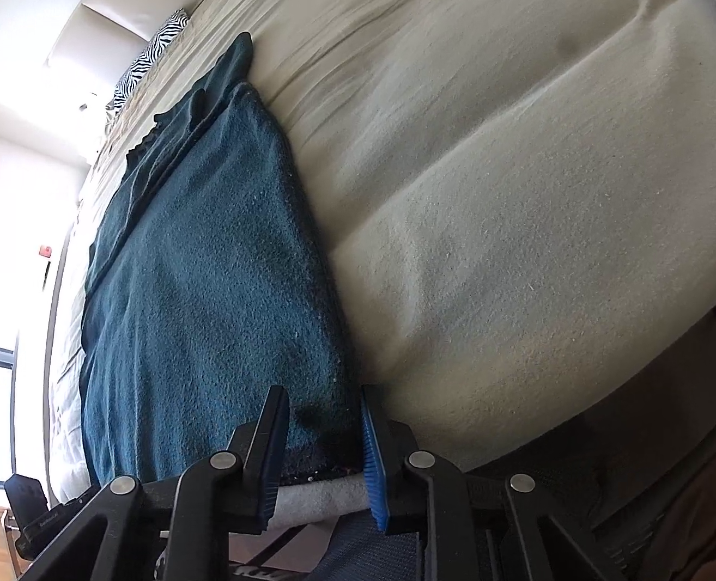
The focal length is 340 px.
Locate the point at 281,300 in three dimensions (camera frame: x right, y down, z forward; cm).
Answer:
(-4.1, 0.5, 17.9)

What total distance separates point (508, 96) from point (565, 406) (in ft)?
0.481

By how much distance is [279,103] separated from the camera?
0.260 meters

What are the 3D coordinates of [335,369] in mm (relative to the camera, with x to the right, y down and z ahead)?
(-10, 34, 145)

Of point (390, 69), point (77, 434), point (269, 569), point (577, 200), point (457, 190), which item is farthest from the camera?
point (77, 434)

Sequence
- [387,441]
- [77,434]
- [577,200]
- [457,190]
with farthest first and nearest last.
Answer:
[77,434]
[457,190]
[577,200]
[387,441]

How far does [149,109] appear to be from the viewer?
0.648 meters

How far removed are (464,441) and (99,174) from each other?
1255mm

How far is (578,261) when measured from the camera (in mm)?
108

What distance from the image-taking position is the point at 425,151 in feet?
0.541

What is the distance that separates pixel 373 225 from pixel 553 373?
10.9 cm

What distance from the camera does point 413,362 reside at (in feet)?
0.453

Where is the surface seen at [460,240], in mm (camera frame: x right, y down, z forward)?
(44, -22, 140)

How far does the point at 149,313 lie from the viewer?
0.953ft

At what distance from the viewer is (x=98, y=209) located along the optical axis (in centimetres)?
64.3

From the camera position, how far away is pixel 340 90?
0.221 m

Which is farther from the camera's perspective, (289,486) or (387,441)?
(289,486)

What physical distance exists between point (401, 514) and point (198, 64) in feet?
2.346

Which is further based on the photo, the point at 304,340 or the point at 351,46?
the point at 351,46

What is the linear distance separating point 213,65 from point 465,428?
22.91 inches

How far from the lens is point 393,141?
7.02 inches

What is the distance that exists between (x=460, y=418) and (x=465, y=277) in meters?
0.056

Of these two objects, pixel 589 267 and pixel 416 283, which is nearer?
pixel 589 267
